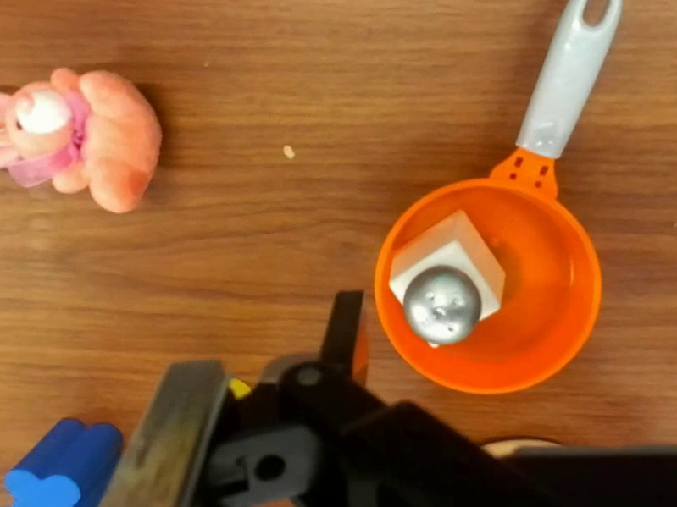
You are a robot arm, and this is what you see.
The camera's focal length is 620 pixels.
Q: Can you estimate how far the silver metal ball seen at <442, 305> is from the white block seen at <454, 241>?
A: roughly 1.1 in
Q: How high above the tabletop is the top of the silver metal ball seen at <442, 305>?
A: It reaches 3.3 in.
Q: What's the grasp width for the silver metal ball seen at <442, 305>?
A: Around 1.0 in, I'd say.
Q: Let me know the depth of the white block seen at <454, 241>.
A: 8.4 in, roughly.
